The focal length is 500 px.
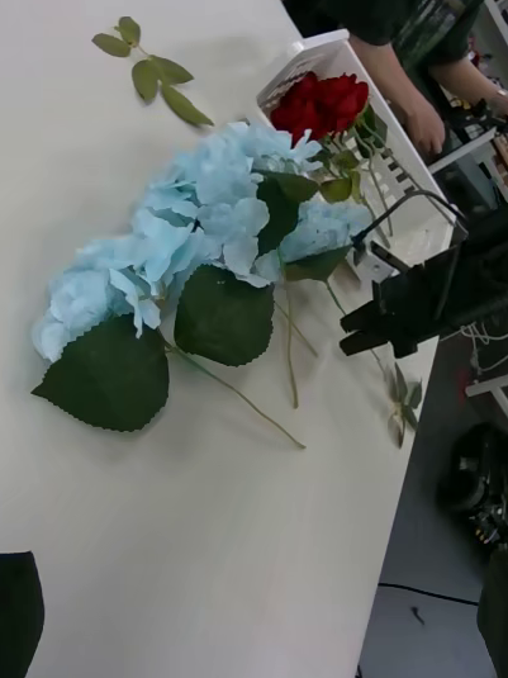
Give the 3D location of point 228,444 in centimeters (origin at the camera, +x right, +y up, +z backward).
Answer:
(-2.3, -9.8, -46.7)

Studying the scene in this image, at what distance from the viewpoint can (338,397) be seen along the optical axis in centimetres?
61.9

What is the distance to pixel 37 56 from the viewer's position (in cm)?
46.2

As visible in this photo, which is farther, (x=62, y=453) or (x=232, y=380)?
(x=232, y=380)

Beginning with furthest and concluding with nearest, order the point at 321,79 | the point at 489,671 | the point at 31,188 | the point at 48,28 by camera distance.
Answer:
1. the point at 489,671
2. the point at 321,79
3. the point at 48,28
4. the point at 31,188

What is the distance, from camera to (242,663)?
15.70 inches

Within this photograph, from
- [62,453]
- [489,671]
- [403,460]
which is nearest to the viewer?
[62,453]

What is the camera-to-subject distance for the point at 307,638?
0.454 meters

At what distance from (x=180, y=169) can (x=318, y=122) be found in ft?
0.989

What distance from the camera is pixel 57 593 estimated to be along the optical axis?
0.323 metres

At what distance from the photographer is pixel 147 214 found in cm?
39.1

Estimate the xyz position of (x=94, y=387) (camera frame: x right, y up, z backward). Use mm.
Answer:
(-110, -33, -347)

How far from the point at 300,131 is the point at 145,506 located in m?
0.532

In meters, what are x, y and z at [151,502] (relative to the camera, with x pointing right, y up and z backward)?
(-0.079, -0.127, -0.391)

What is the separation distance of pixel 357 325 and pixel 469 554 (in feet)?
6.686

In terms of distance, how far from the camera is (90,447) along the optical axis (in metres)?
0.371

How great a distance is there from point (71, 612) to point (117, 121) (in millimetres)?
443

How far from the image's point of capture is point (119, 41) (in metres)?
0.553

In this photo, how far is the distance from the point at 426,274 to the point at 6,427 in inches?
17.22

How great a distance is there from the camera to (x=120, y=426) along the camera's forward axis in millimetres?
368

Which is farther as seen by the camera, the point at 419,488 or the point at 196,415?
the point at 419,488

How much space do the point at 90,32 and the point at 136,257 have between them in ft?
1.085

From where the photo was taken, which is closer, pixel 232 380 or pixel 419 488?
pixel 232 380
